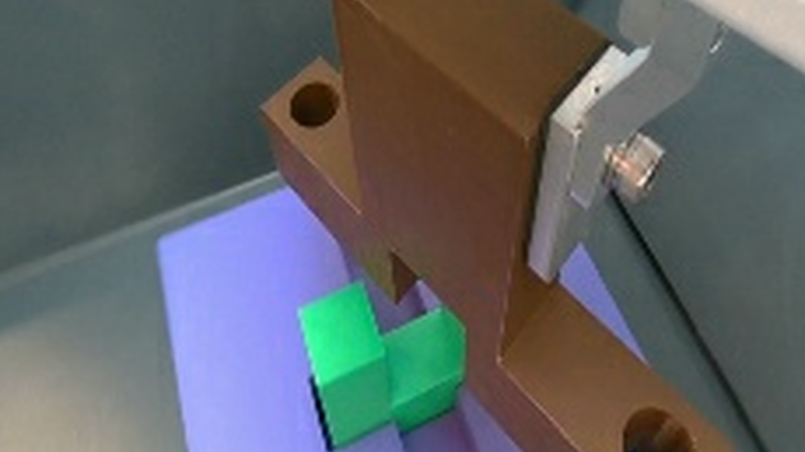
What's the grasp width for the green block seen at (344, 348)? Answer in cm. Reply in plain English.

A grasp on the green block seen at (344, 348) requires a jaw opening of about 3.1 centimeters.

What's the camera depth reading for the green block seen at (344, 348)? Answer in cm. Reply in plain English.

The z-distance from the camera to the green block seen at (344, 348) is 23.1 centimeters.

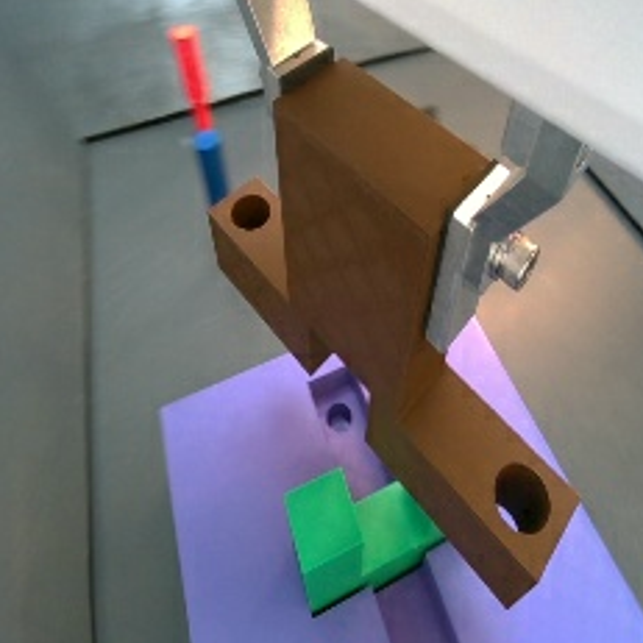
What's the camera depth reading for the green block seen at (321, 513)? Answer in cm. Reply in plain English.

The z-distance from the camera to the green block seen at (321, 513) is 20.7 centimeters.

